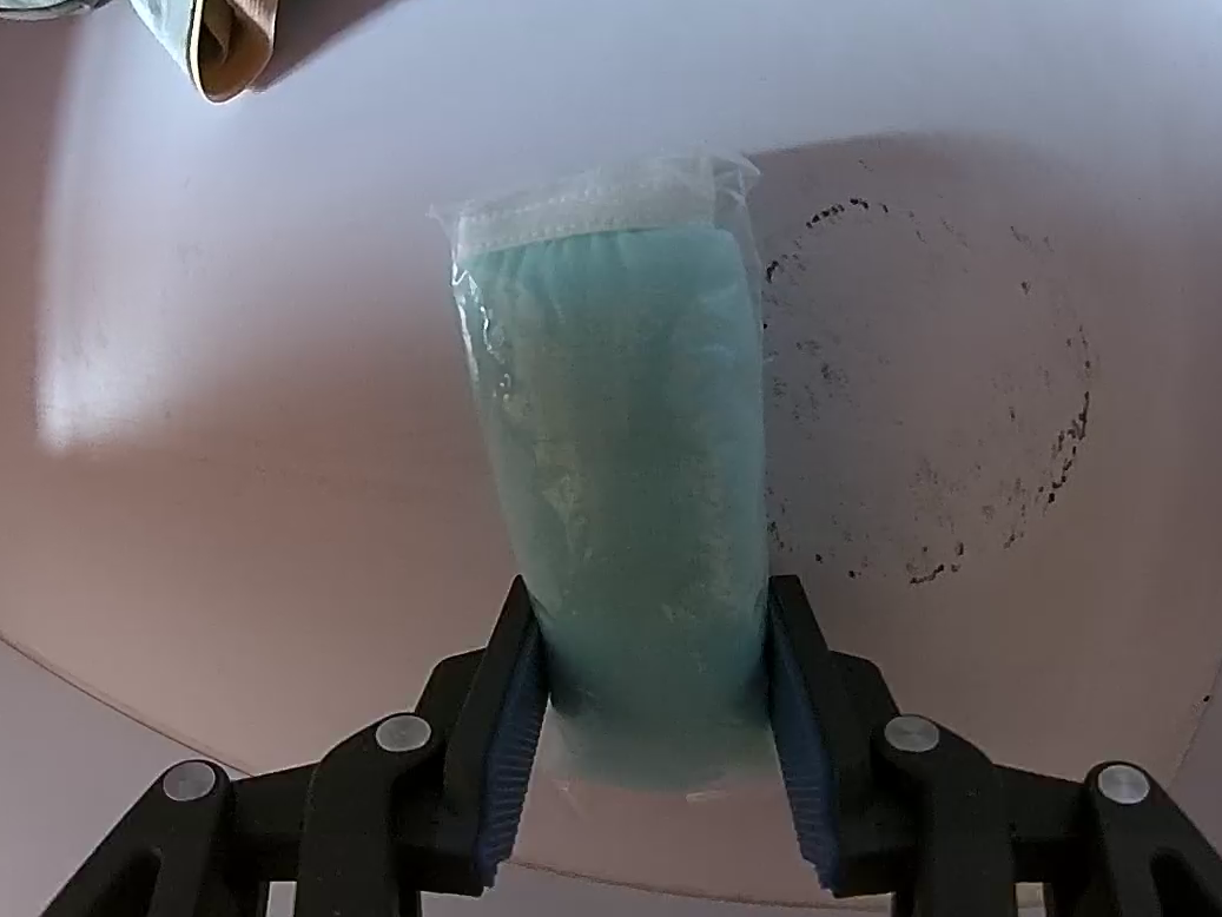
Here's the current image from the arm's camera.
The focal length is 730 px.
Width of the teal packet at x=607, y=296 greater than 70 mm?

No.

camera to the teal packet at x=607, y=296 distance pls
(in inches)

3.3 in.

